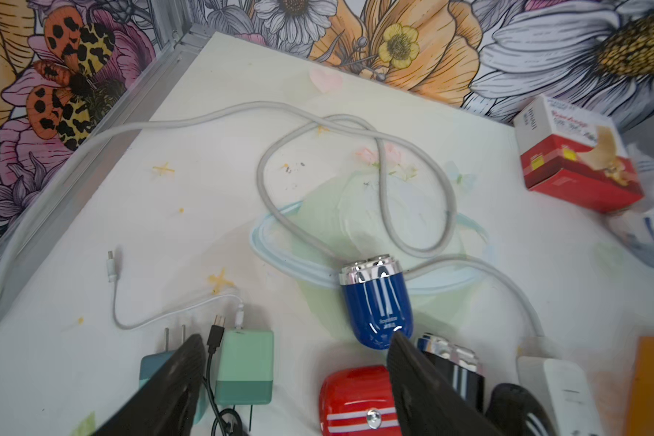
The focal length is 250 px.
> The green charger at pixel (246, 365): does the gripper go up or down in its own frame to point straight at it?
down
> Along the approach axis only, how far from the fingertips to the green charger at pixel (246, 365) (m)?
0.051 m
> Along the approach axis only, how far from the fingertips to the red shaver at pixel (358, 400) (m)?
0.039 m
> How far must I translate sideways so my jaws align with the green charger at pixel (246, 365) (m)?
left 0.039 m
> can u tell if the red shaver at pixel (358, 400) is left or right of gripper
right
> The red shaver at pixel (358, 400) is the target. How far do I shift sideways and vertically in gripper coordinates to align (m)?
right 0.044 m, down 0.110 m
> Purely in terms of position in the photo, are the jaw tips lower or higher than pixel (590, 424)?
higher
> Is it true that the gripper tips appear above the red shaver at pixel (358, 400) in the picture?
yes
